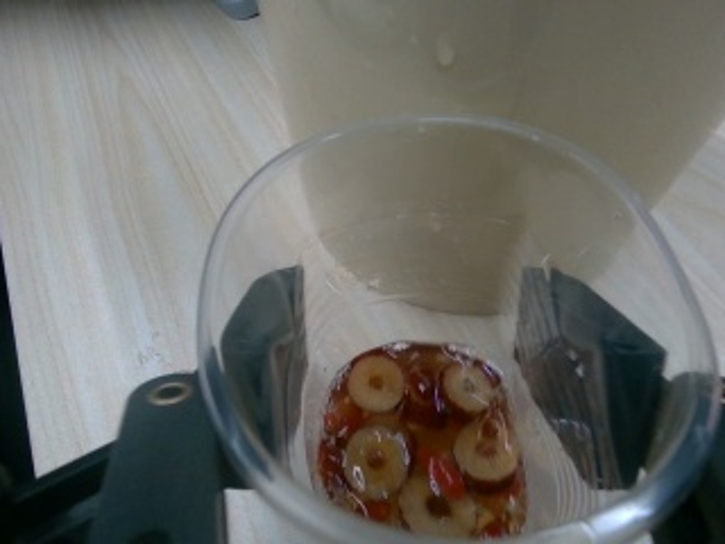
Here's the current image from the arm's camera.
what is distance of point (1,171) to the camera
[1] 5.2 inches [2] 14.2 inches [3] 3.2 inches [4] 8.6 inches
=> 4
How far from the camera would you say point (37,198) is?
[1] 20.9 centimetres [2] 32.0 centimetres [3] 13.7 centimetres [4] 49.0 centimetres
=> 1
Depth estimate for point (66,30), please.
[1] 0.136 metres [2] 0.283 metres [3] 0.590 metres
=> 2
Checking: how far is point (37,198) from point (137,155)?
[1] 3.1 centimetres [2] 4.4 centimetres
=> 2
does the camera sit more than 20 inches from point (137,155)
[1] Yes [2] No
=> 2
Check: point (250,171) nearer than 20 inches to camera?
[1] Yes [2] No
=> 1
